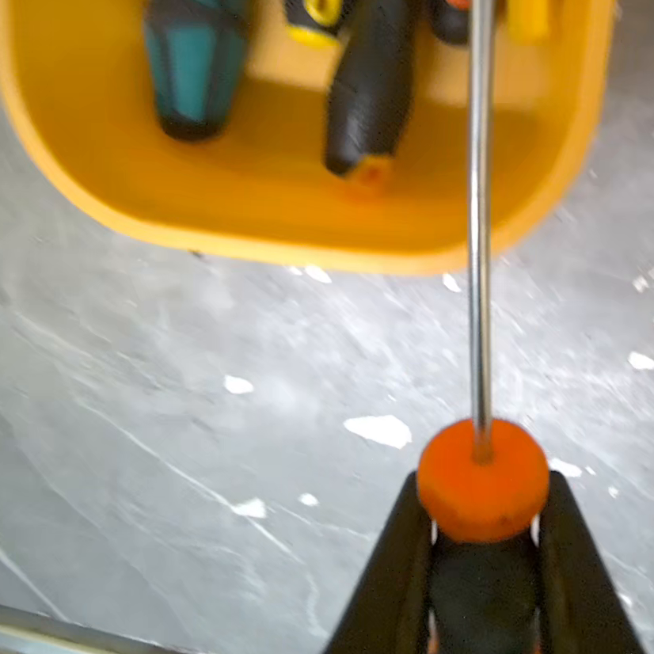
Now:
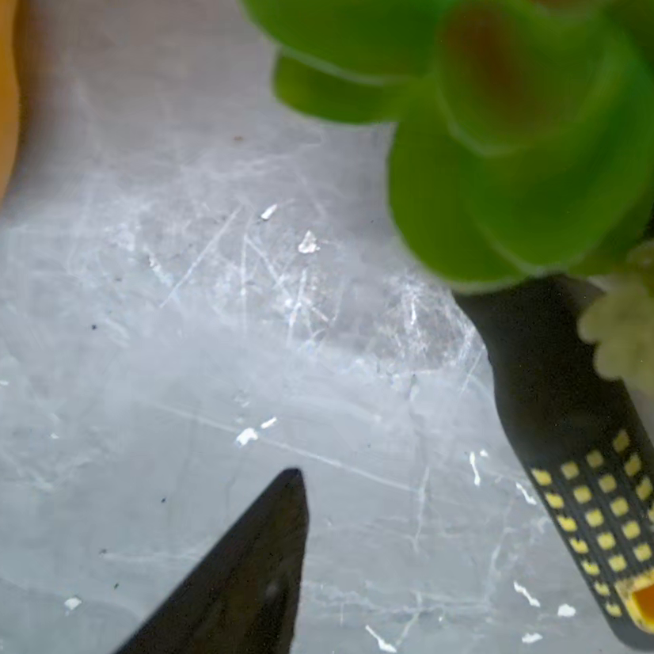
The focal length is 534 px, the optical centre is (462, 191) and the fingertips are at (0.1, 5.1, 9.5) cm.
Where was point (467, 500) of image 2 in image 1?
out of view
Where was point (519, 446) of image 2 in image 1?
out of view
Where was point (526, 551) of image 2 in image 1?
out of view
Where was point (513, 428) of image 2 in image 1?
out of view
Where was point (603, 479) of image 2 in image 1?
out of view
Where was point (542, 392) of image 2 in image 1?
out of view
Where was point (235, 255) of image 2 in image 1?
[636, 162]
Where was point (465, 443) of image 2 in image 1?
out of view
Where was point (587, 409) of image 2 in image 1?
out of view
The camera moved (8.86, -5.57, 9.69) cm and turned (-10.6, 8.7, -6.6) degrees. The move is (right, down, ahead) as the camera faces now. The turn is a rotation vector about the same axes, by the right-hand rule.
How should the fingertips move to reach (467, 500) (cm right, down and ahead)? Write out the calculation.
Match in image 1: out of view, so can't triangulate
Depth by eye ~ 13.8 cm
Right of the camera ~ 0.1 cm
Down from the camera ~ 7.4 cm
Offset = (right, down, depth) - fingertips = (0.1, 7.4, 13.8) - (0.1, 5.1, 9.5) = (0.0, 2.3, 4.3) cm
Between the fingers? no
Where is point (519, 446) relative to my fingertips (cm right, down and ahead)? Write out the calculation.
Match in image 1: out of view, so can't triangulate
Depth by eye ~ 10.5 cm
Right of the camera ~ 1.1 cm
Down from the camera ~ 4.7 cm
Offset = (right, down, depth) - fingertips = (1.1, 4.7, 10.5) - (0.1, 5.1, 9.5) = (1.0, -0.4, 1.0) cm
Between the fingers? maybe
